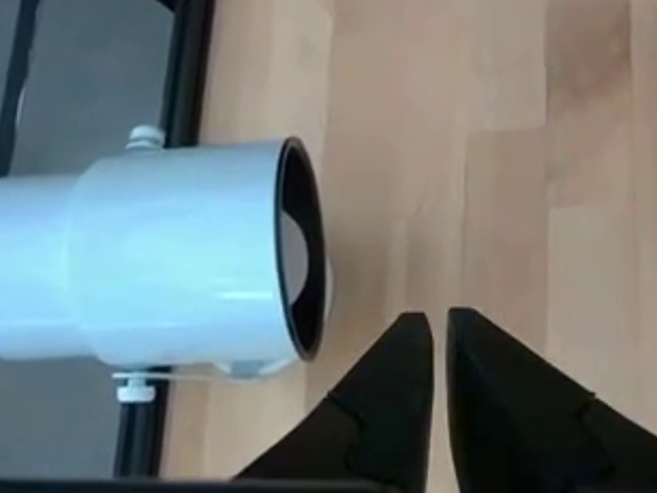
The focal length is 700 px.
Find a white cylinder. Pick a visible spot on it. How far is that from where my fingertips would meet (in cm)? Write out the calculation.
Where the fingertips would meet: at (443, 341), depth ≈ 11.0 cm
White cylinder: at (150, 251), depth ≈ 29.0 cm
Forward = object depth - fingertip depth = 29.0 - 11.0 = 18.0 cm
Right of the fingertips ≈ -10.5 cm
Down from the fingertips ≈ -0.6 cm
Straight-line distance = √(forward² + right² + down²) = √(18.0² + (-10.5)² + (-0.6)²) = 20.8 cm
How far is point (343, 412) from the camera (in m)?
0.070
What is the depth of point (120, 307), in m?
0.295
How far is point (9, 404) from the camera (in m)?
1.550
